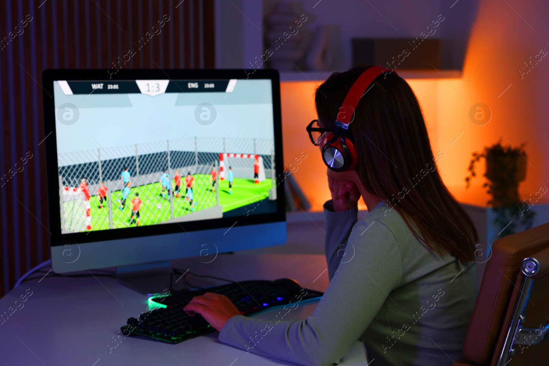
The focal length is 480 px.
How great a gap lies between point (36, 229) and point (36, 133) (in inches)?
18.4

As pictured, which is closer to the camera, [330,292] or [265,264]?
[330,292]

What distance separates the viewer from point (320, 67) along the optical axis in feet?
8.00

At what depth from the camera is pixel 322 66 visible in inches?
96.2

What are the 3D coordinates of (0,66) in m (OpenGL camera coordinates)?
(-1.29, 0.55, -2.26)

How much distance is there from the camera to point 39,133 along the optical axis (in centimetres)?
233

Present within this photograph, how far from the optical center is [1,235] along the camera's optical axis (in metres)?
2.31

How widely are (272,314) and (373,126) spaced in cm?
45

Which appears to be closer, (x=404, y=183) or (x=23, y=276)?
(x=404, y=183)

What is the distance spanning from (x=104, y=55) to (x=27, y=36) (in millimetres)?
352

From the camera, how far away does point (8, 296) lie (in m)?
1.15

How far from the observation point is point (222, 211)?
1.31 m

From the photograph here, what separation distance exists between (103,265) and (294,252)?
4.32ft

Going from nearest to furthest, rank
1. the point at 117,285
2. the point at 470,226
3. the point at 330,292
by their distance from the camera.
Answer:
the point at 330,292 → the point at 470,226 → the point at 117,285

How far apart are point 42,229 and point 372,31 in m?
2.01

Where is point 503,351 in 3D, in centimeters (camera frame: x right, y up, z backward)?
(37, -27, -77)

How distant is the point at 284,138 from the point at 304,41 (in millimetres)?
520

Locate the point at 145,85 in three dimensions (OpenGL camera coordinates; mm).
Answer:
(-326, 246, -1214)

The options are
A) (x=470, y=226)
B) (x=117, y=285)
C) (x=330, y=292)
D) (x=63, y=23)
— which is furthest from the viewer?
(x=63, y=23)

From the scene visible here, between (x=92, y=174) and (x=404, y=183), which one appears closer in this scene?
(x=404, y=183)

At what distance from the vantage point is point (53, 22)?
2.32 meters

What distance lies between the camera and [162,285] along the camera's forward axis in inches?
48.2

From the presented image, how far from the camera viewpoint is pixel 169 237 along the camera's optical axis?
49.1 inches
